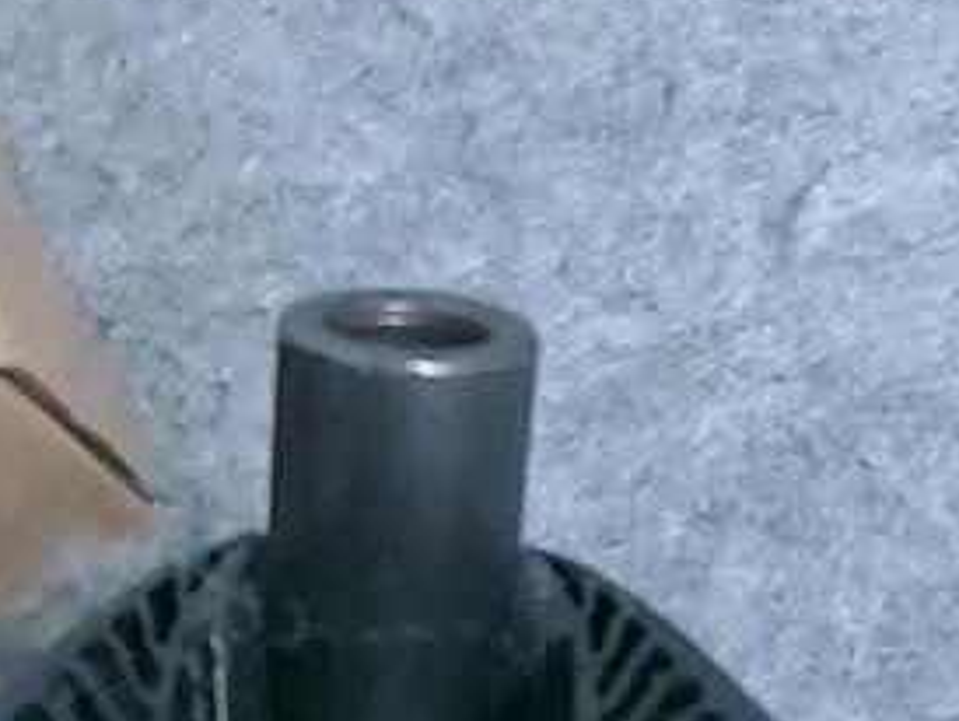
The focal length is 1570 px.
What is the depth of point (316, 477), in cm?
10.9
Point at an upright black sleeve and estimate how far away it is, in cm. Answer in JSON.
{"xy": [404, 491], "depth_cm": 10.8}
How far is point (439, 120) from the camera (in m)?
0.238
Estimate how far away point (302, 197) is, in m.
0.237
